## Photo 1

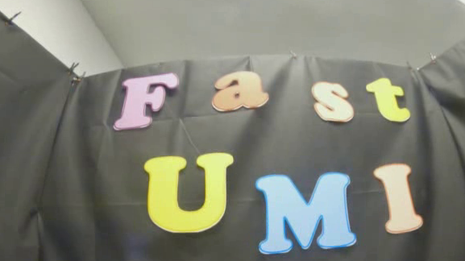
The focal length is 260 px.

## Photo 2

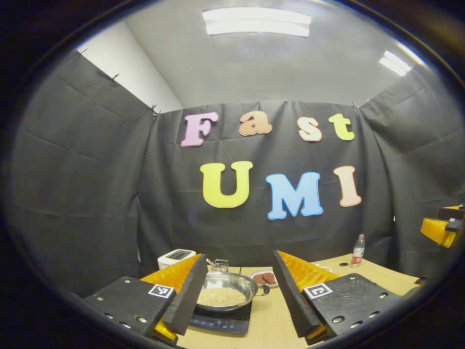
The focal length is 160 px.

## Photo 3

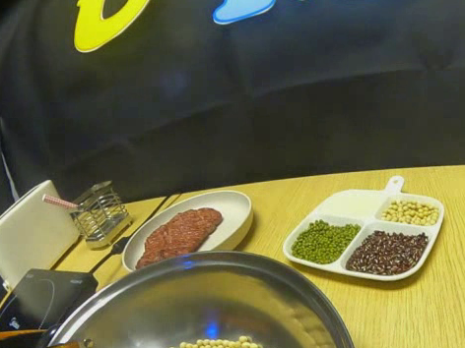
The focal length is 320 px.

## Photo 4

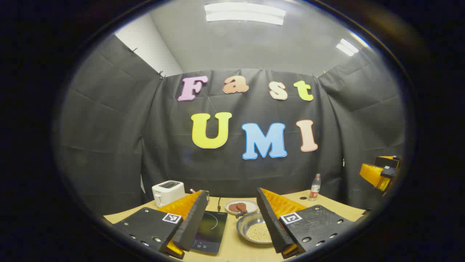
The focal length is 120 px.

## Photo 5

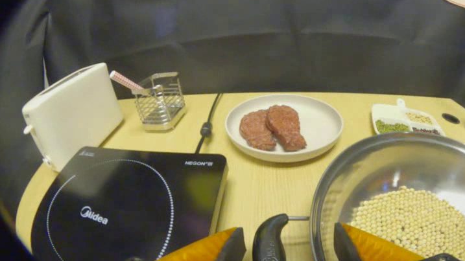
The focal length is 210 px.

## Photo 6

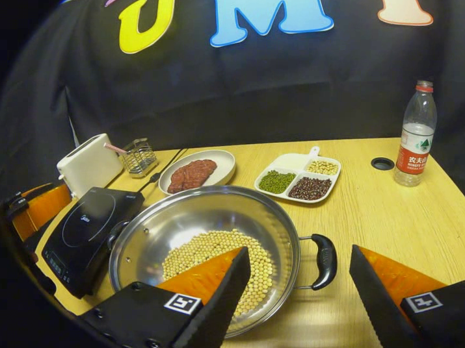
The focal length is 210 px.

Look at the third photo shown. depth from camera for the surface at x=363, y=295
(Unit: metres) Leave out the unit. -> 0.243
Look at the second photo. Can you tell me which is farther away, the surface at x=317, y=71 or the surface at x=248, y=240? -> surface at x=317, y=71
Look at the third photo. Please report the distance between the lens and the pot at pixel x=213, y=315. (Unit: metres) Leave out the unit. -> 0.256
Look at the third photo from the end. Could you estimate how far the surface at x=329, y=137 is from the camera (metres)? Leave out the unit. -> 0.847
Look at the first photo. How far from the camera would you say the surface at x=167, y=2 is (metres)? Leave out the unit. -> 2.448
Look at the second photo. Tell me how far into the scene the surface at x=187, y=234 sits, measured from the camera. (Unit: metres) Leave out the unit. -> 0.958
